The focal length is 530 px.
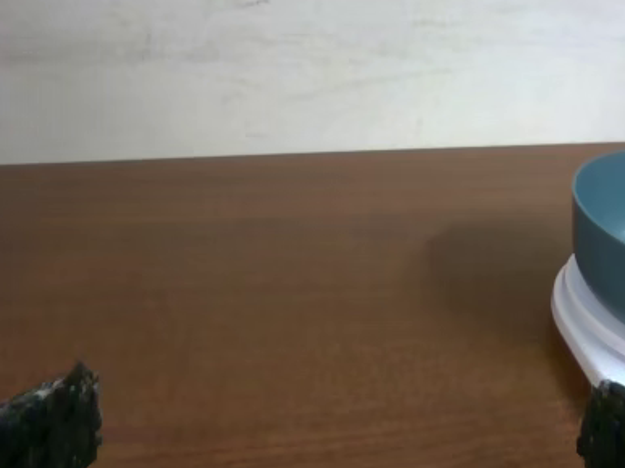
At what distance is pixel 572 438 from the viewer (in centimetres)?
27.7

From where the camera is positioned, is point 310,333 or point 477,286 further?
point 477,286

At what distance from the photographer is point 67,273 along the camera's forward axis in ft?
1.433

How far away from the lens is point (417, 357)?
33.5cm

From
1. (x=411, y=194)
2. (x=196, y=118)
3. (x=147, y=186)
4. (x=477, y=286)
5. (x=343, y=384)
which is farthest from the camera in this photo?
(x=196, y=118)

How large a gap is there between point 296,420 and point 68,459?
225 mm

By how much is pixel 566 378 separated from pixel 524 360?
0.026 metres

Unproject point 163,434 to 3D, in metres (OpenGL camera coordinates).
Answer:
(-0.081, -0.111, -0.298)

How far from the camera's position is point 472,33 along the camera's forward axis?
554 millimetres

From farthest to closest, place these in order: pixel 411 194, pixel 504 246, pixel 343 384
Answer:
pixel 411 194 → pixel 504 246 → pixel 343 384

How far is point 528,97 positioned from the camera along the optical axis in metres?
0.591

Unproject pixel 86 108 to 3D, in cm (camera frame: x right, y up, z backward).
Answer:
(-25.1, 14.0, -60.0)

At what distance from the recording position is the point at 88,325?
1.248 feet

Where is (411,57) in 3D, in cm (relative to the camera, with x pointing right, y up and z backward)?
(10.9, 19.5, -56.8)

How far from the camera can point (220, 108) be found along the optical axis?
0.600 meters

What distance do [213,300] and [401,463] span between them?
0.611 ft

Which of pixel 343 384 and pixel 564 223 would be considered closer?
pixel 343 384

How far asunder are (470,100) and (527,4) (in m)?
0.116

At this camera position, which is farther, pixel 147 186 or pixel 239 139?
pixel 239 139

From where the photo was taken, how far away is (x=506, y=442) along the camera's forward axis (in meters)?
0.278

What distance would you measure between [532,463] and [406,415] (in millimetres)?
70

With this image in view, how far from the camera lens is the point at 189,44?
56.3 centimetres

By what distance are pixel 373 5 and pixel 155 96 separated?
0.258 m
